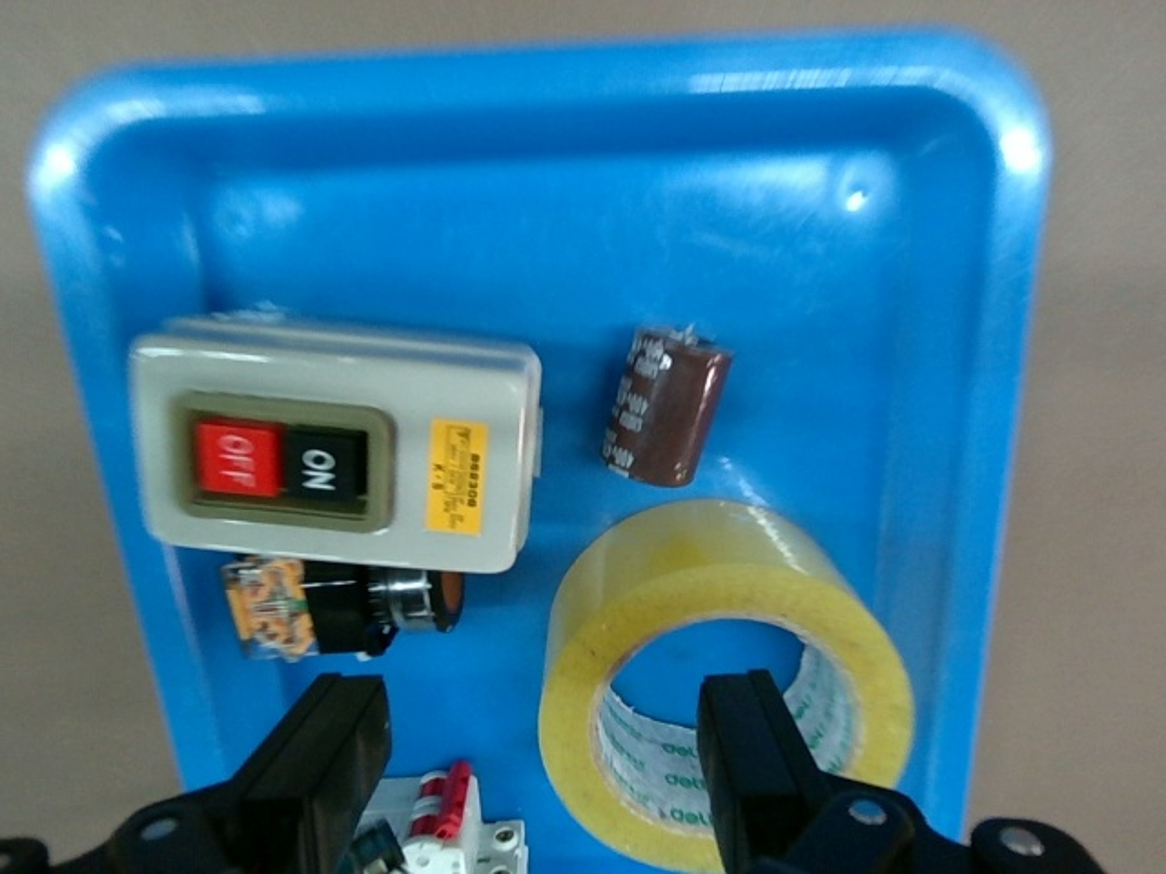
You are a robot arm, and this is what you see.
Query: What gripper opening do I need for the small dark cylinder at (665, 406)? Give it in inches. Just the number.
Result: 1.1
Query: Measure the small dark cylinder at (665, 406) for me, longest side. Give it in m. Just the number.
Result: 0.046
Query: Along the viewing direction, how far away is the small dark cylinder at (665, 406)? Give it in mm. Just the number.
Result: 204
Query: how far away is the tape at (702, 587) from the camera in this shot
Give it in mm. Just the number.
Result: 196
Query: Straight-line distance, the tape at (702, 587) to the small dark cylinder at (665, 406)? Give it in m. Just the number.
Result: 0.052
